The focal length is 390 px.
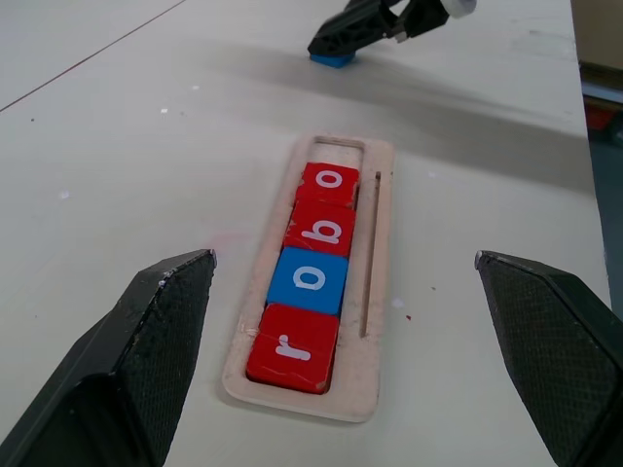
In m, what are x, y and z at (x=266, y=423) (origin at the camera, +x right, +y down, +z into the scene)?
(-0.016, 0.066, 0.135)

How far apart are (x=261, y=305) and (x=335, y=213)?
2.42 inches

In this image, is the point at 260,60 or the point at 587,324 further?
the point at 260,60

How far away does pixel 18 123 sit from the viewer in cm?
23.3

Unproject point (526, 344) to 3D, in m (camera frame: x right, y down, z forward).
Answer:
(0.045, 0.023, 0.079)

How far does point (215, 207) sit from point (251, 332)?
75 mm

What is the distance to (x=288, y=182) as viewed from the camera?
0.210m

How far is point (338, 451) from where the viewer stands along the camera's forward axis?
0.128 meters

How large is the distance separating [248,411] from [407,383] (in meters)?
0.059

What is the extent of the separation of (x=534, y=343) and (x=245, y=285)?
4.73 inches

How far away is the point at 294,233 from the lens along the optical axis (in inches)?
7.29

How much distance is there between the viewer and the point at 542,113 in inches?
11.05

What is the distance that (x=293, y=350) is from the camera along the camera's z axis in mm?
147

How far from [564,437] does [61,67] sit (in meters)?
0.332

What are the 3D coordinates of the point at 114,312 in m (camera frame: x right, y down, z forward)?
(-0.034, 0.013, 0.066)

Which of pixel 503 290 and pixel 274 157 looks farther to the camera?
pixel 274 157

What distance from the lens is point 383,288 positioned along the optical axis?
169mm

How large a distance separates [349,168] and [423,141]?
6.2 cm

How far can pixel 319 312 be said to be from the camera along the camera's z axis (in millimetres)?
159

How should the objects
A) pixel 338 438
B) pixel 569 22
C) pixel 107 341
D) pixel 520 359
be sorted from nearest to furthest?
1. pixel 107 341
2. pixel 520 359
3. pixel 338 438
4. pixel 569 22

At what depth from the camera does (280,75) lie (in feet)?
0.921

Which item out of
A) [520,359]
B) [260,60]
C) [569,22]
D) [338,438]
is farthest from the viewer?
[569,22]

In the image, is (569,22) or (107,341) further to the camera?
(569,22)
